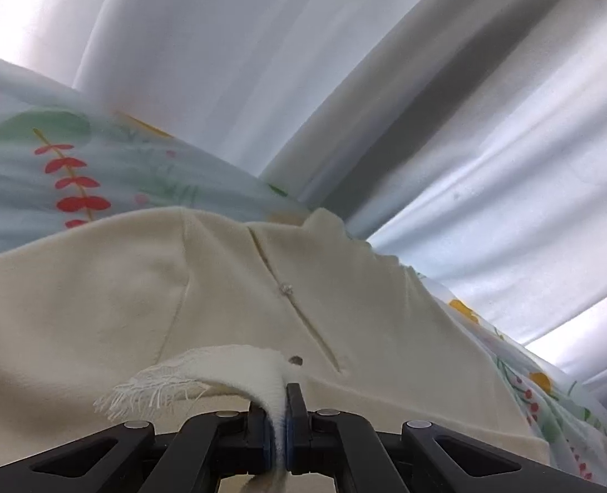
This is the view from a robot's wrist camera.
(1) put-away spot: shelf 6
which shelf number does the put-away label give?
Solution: the label says shelf 6.
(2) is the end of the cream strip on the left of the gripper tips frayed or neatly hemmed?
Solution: it's frayed, with loose threads hanging off it.
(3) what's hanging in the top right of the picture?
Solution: it's a white curtain.
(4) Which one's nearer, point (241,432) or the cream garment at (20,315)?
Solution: point (241,432)
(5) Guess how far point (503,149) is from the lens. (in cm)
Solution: 35.2
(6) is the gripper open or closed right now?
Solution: it's closed.
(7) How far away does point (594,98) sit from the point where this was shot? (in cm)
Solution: 29.9
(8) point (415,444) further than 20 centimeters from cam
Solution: no
